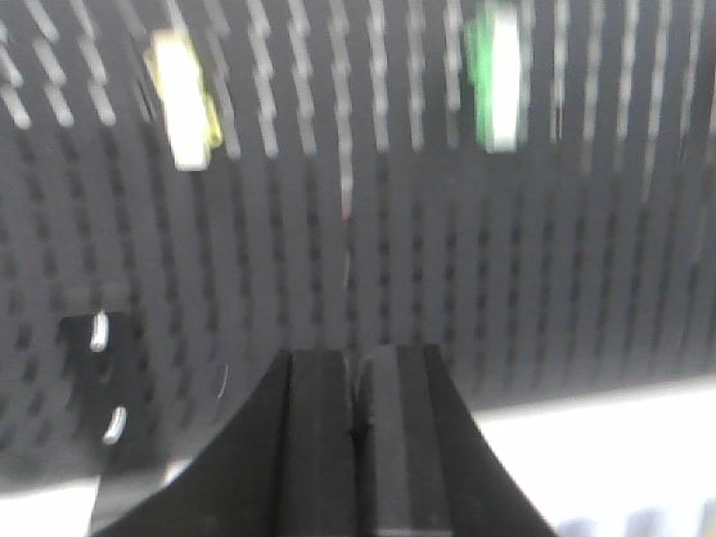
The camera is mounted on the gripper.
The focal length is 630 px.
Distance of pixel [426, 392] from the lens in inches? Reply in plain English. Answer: The distance from the camera to pixel [426, 392] is 4 inches.
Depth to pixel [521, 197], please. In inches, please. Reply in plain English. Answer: The distance between the camera and pixel [521, 197] comes out to 11 inches.
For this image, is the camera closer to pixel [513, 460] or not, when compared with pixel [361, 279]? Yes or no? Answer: No.
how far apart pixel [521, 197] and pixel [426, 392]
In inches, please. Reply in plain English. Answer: The straight-line distance between pixel [521, 197] and pixel [426, 392] is 8 inches.
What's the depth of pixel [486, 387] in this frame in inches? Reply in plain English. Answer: The camera sees pixel [486, 387] at a depth of 13 inches.
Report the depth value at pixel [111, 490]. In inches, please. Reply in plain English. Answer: The range from the camera to pixel [111, 490] is 12 inches.
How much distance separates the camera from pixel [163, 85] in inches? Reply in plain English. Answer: Seen from the camera, pixel [163, 85] lies at a depth of 10 inches.
